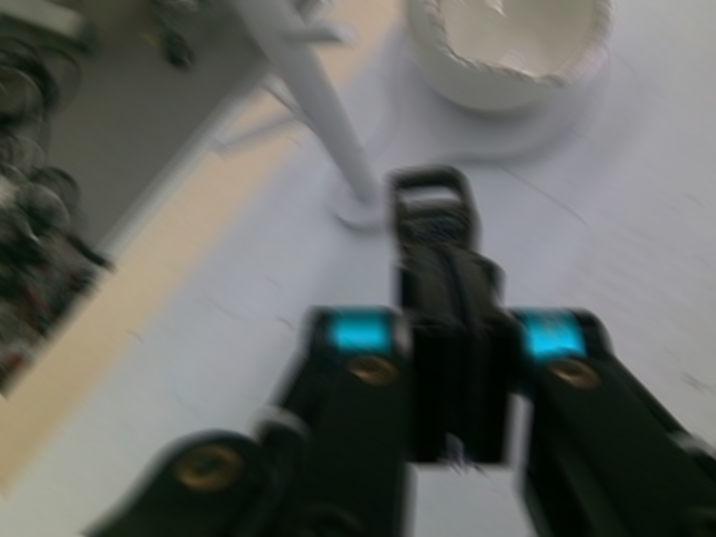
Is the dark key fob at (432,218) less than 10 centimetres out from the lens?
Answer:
No
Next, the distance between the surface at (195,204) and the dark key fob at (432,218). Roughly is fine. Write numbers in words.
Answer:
Thirty-two centimetres
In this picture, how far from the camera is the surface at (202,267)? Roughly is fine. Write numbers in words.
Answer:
Forty centimetres
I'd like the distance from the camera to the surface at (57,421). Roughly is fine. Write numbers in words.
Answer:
Forty-one centimetres
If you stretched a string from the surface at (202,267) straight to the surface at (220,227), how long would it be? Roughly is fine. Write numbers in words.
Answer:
Four centimetres
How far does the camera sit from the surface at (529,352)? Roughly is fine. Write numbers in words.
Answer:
Eight centimetres
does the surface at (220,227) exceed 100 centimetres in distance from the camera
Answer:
No
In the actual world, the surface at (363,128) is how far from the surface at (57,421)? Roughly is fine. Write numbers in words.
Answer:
Thirty-four centimetres
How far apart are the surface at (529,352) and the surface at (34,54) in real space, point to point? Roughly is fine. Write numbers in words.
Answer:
One hundred sixty-eight centimetres
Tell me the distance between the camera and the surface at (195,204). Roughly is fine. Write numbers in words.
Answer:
Forty-four centimetres
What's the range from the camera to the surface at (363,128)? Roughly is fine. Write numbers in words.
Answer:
Thirty-eight centimetres
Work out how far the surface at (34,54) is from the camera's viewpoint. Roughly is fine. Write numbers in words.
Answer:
One hundred thirty-seven centimetres
